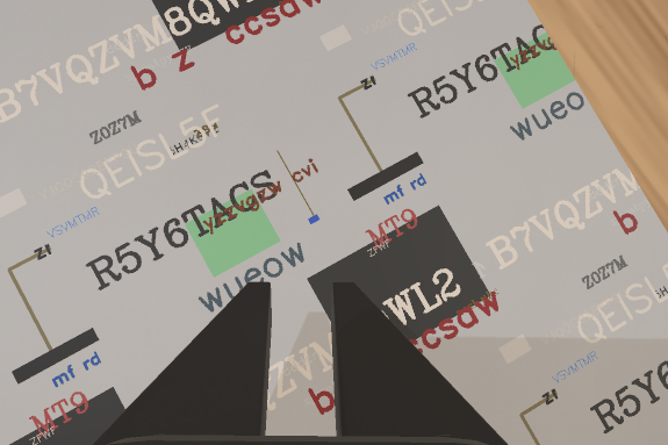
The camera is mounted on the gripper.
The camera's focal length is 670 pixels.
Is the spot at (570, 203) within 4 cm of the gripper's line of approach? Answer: no
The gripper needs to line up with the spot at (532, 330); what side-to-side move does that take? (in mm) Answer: right 61 mm
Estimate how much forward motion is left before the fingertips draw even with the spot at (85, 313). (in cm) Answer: 2.3 cm
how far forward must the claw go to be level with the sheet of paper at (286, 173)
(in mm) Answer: 51 mm
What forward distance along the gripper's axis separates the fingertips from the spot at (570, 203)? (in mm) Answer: 52 mm
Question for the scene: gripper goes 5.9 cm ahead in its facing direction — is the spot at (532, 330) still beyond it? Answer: no
